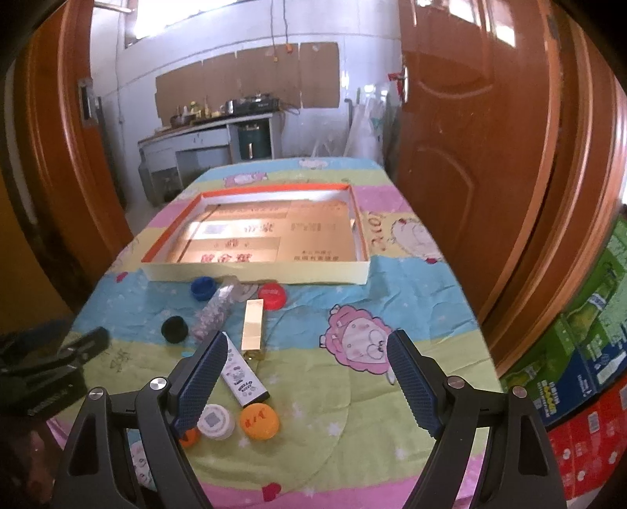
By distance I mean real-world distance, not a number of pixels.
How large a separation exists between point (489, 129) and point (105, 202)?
0.830m

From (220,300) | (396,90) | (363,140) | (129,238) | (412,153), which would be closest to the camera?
(220,300)

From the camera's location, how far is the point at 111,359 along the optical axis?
191 millimetres

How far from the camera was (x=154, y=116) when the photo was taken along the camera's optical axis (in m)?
1.750

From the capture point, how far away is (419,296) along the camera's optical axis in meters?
0.254

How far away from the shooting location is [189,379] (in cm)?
7.4

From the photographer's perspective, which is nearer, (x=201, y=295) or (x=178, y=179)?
(x=201, y=295)

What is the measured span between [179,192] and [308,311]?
2.164m

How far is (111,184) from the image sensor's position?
31.4 centimetres

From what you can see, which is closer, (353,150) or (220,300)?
(220,300)

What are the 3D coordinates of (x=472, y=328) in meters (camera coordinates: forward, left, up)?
(0.212, -0.176, -0.066)

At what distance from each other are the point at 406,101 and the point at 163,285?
3.665ft

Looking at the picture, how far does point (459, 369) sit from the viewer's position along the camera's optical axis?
18.0 centimetres

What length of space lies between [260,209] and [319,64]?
1.997 metres

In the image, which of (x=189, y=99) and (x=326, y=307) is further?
(x=189, y=99)

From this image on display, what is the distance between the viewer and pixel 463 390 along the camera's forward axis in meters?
0.063

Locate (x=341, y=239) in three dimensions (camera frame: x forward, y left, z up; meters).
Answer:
(0.335, -0.044, 0.039)

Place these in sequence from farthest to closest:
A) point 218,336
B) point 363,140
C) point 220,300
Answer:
1. point 363,140
2. point 220,300
3. point 218,336

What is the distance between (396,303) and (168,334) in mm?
244

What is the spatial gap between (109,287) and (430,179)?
96.4 centimetres

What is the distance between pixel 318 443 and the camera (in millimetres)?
145

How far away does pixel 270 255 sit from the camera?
0.317 metres

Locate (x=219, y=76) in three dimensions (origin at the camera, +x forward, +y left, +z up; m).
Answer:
(1.575, 0.819, 1.740)
